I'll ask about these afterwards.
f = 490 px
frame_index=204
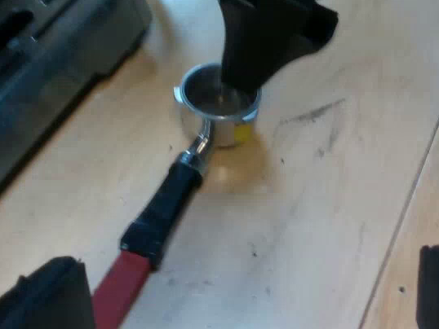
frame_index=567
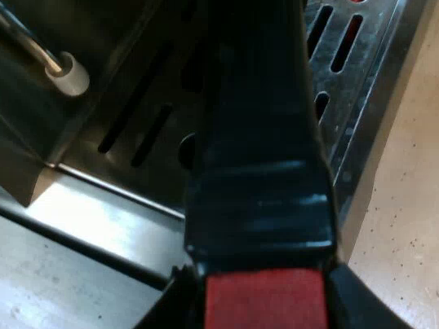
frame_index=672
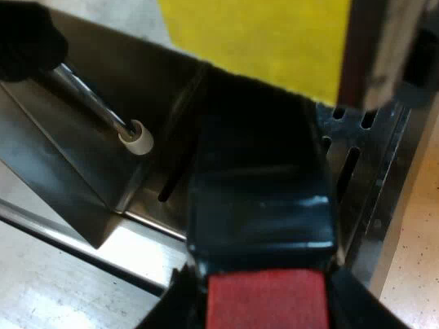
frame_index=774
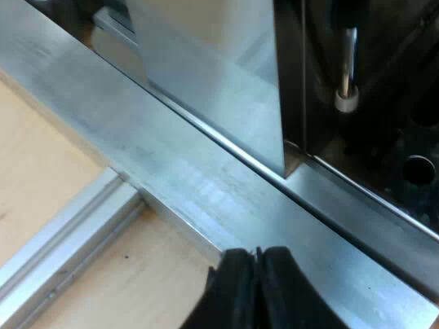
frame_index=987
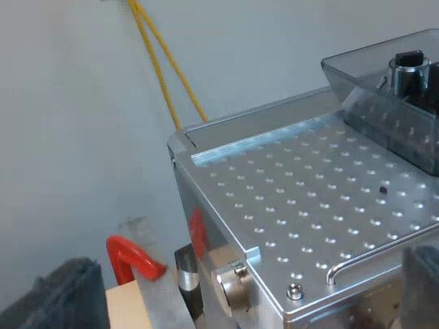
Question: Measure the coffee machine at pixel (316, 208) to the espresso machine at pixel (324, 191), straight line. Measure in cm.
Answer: 2.1

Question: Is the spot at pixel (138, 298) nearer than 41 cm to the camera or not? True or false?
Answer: False.

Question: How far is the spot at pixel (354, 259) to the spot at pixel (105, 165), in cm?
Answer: 53.6

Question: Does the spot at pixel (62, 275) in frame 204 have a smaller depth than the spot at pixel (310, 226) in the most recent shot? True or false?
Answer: True.

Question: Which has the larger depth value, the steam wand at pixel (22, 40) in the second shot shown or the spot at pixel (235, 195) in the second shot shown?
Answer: steam wand at pixel (22, 40) in the second shot shown

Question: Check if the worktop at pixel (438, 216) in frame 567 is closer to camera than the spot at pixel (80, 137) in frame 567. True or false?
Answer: False.

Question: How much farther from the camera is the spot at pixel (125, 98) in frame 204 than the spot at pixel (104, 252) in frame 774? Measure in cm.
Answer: 6.1

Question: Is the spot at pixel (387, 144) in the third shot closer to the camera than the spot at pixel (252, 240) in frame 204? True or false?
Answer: True.

